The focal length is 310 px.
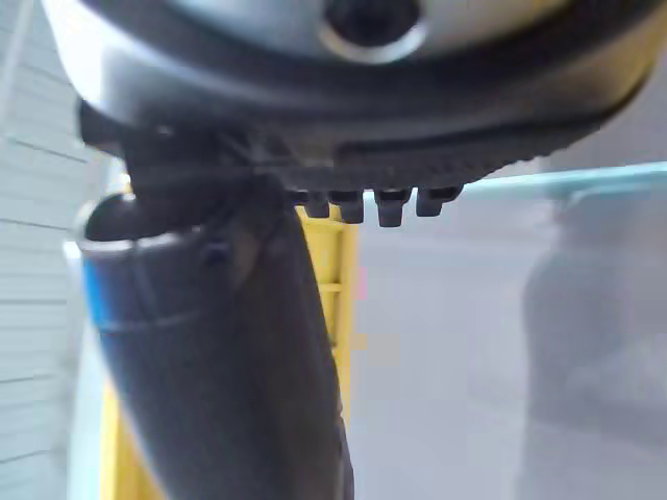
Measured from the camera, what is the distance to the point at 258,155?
0.213ft

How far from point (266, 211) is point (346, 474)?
0.09 m

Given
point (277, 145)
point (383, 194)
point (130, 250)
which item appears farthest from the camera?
point (383, 194)

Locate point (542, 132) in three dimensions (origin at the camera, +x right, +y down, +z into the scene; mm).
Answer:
(39, -24, 62)

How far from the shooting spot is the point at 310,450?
0.241ft

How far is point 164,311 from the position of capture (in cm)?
4.6

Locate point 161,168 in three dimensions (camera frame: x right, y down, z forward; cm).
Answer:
(-3.4, -1.7, 6.0)

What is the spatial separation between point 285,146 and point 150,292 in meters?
0.04

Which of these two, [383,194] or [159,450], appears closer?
[159,450]

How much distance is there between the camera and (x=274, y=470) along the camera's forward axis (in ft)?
0.22

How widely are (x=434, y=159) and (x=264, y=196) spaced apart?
0.04 m

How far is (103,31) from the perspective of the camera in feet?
0.16

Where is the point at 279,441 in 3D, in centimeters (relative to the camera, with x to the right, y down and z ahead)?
(-1.2, 3.7, 6.5)

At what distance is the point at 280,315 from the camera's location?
0.189 feet

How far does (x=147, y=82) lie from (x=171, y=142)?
0.034 ft

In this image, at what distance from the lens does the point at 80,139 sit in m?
0.06

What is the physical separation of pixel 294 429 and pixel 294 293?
0.095 feet

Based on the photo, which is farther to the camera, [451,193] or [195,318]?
[451,193]

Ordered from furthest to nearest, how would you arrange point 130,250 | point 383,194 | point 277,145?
1. point 383,194
2. point 277,145
3. point 130,250

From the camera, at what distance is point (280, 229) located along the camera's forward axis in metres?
0.07

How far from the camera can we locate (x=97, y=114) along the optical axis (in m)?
0.06

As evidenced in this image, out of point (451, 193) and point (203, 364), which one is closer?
point (203, 364)

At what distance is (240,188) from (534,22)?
2.24 inches
